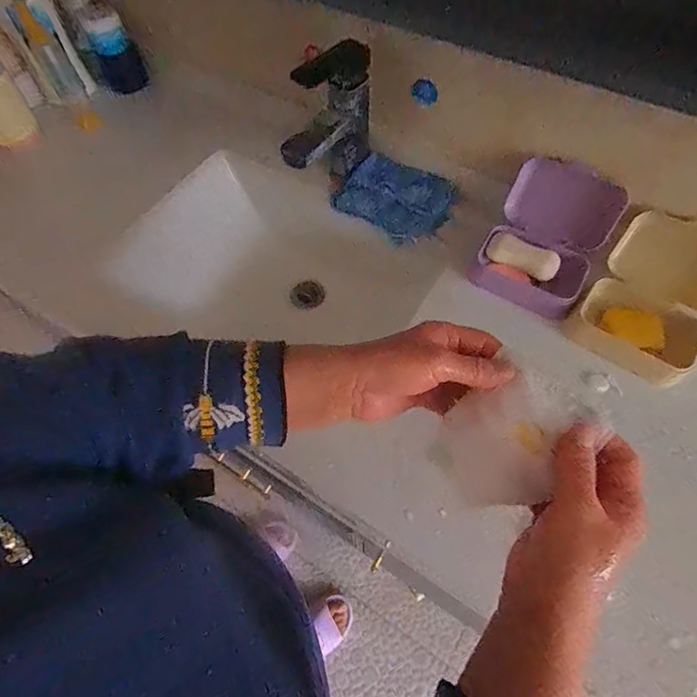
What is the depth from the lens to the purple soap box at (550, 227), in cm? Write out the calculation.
Edge pixels: (584, 165), (515, 304)
Physical size parallel to the image plane ≈ 19.7 cm
Apparent size = √((584 - 515)² + (304 - 165)²) = 155 px
Focal length ≈ 430 px
Depth = focal length × physical size / apparent size = 430 × 19.7 / 155 = 54.7 cm
